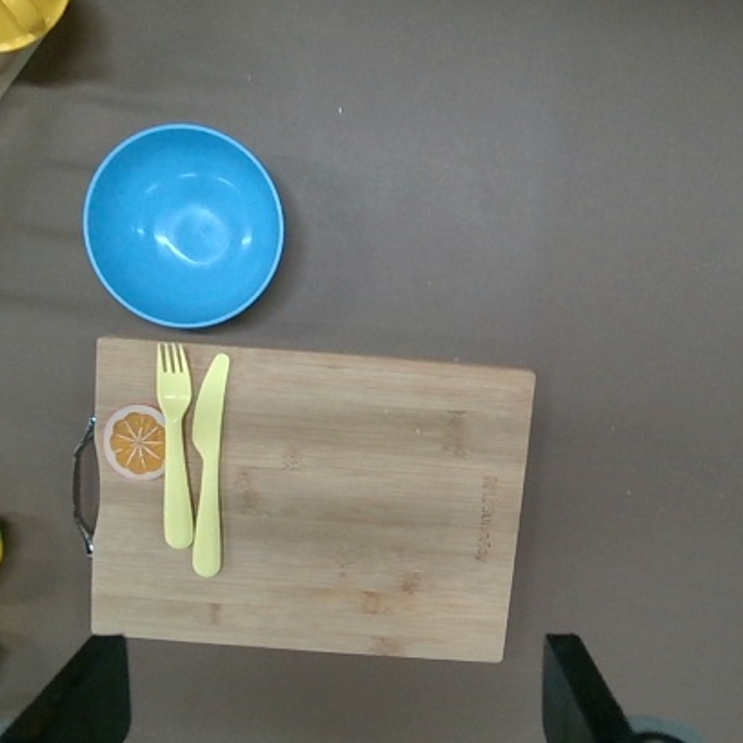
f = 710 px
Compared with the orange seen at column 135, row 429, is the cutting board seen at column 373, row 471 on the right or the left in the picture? right
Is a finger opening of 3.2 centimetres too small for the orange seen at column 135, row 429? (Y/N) Y
